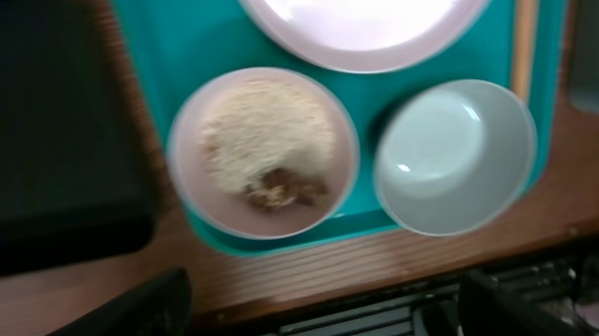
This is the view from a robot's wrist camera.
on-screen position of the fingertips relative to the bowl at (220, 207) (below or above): below
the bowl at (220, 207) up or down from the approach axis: down
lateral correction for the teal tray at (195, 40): left 0.090 meters
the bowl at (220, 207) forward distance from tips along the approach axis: 0.134 meters
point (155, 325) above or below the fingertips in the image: below
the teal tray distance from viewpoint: 0.227 meters
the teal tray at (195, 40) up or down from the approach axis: up
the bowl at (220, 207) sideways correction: left 0.078 meters
